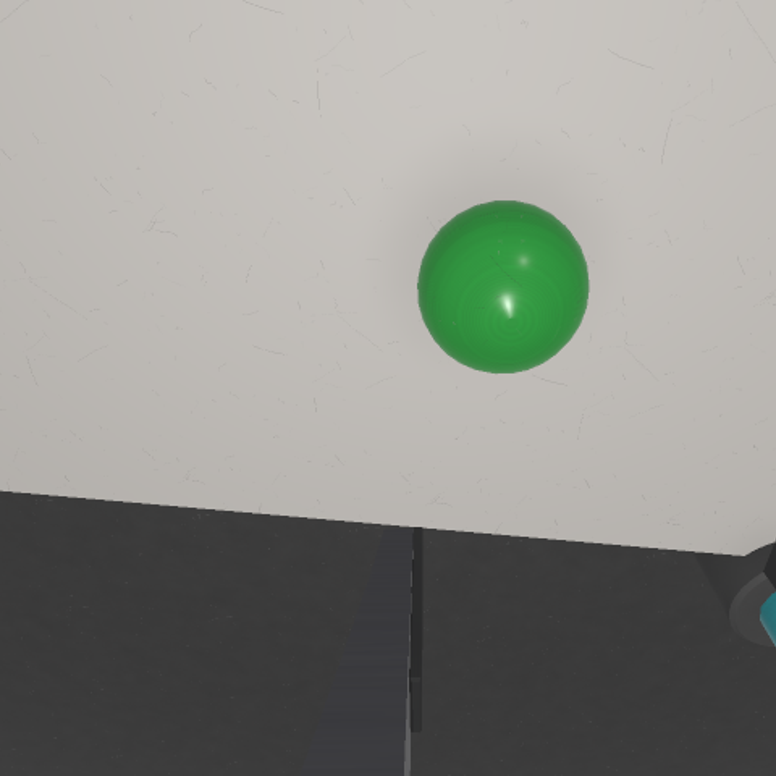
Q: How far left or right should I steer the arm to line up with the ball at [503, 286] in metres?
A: 0.008 to the left
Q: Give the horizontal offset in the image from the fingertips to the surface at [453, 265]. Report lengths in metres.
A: 0.026 to the left
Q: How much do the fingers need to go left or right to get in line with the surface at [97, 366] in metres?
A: 0.217 to the left
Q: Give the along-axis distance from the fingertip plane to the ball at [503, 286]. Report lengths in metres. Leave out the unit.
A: 0.109
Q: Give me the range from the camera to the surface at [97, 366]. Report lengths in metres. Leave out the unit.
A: 0.298
